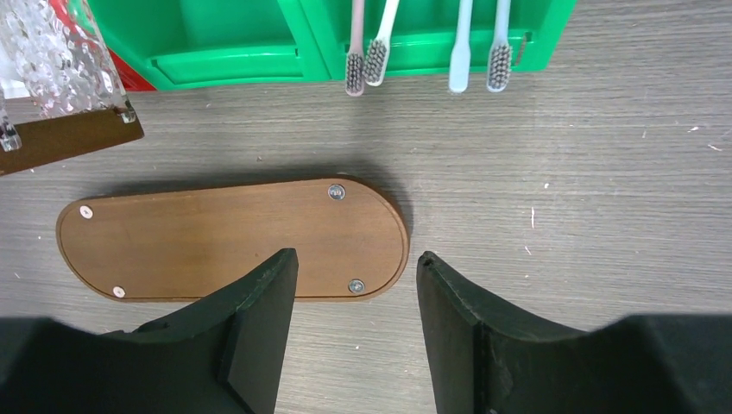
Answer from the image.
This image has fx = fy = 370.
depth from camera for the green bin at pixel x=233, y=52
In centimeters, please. It's roughly 21.8 centimeters from the lens.
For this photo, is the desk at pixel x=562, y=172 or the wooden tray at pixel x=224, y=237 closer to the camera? It's the desk.
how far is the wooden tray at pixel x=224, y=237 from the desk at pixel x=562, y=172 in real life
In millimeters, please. My estimate is 249 millimeters.
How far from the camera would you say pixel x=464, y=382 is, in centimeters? 8.2 centimeters.
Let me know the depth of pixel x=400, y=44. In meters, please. I'd estimate 0.198 meters.
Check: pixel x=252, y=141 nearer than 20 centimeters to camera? No
